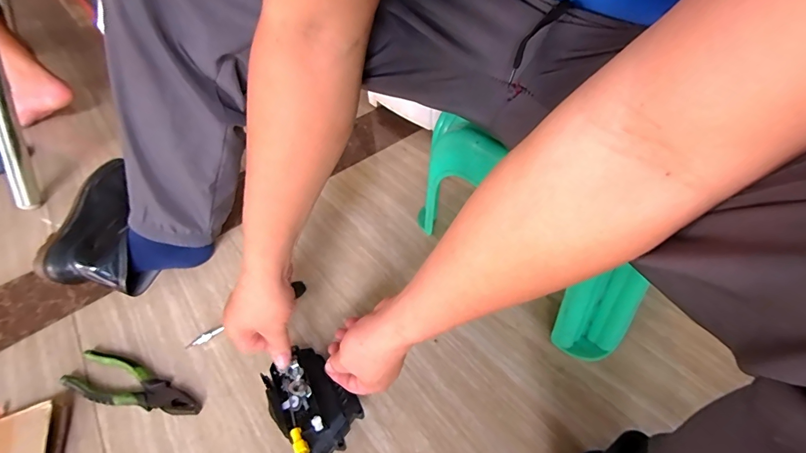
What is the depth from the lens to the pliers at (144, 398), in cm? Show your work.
Edges: (59, 379), (201, 408)
Actual span across the view ≈ 18.8 cm
Span in pixels = sqrt((201 - 59)^2 + (408 - 379)^2) = 145 px
Focal length ≈ 390 px
Depth = focal length * actual span / span in pixels = 390 * 18.8 / 145 = 50.6 cm
